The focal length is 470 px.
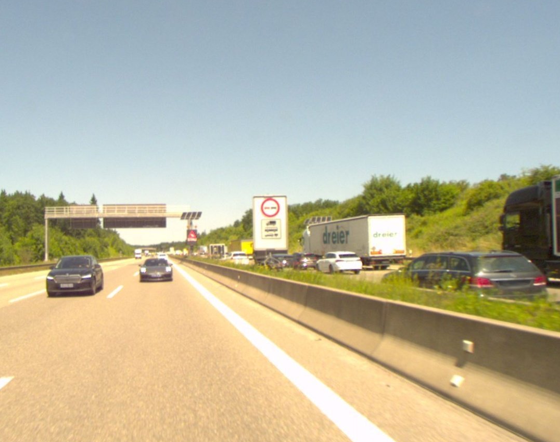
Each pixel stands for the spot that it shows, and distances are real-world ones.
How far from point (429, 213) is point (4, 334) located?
180ft

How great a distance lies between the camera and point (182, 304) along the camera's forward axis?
47.6ft

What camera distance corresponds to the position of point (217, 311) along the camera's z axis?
1304cm

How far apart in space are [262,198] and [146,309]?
6.52m

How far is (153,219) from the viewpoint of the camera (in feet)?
211

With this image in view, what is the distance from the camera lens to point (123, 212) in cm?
6531

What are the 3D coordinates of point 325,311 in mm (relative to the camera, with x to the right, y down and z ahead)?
(709, 1653, 8916)

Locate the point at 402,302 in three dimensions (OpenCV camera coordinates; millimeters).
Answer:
(1812, 1333, 8208)

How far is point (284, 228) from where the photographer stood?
59.6 feet

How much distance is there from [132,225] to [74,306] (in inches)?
2145

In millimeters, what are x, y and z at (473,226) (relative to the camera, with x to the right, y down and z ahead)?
(15434, 705, 45657)

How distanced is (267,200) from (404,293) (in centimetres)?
919

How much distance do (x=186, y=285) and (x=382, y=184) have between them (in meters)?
53.9

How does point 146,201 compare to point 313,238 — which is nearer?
point 313,238

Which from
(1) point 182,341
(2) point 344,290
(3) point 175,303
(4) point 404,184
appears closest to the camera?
(1) point 182,341

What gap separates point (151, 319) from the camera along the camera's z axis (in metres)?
11.6

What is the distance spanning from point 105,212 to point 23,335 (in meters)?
59.3

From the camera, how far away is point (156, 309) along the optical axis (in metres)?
13.5

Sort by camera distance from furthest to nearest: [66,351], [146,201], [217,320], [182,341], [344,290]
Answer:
[146,201] → [217,320] → [344,290] → [182,341] → [66,351]

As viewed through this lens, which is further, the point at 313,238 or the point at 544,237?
the point at 313,238

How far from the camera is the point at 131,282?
25190 millimetres

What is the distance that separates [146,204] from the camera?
67.3 meters

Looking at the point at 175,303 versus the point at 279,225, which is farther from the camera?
the point at 279,225
